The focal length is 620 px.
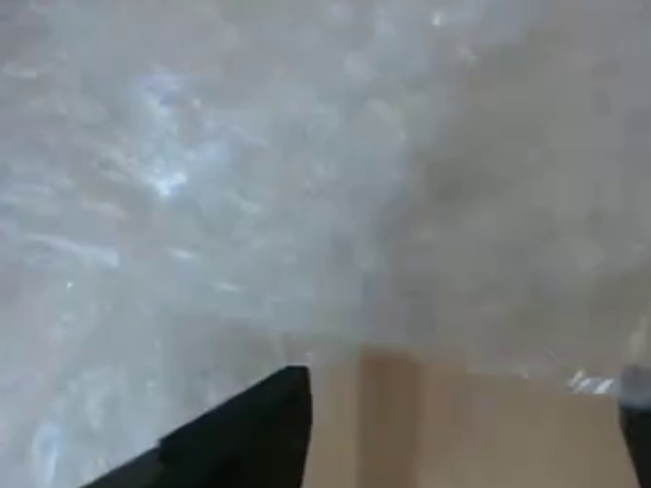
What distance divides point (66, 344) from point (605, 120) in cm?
14.8

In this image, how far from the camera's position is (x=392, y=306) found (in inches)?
5.63

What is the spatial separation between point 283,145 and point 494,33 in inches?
2.23

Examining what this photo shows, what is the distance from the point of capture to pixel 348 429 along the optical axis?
0.460ft

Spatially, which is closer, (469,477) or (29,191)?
(469,477)

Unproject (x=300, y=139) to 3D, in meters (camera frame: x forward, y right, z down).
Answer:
(0.156, -0.005, -0.025)

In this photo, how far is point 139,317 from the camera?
16.8cm

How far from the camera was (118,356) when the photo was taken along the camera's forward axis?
0.168 meters

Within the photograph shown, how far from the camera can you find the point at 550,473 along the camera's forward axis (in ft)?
0.398

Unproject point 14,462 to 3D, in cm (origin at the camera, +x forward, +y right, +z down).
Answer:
(17.6, -8.3, 5.9)

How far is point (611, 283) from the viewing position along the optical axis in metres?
0.125

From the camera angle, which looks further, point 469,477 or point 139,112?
point 139,112

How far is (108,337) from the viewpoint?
170mm

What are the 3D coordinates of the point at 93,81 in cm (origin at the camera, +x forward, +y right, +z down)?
(18.2, -6.2, -4.4)

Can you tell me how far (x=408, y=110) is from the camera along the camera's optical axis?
146 millimetres

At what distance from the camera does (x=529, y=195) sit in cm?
13.4

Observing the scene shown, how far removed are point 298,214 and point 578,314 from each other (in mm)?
70

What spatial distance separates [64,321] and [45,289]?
0.036ft

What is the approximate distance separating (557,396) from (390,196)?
0.193 ft

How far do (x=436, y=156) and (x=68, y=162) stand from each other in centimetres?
10.3
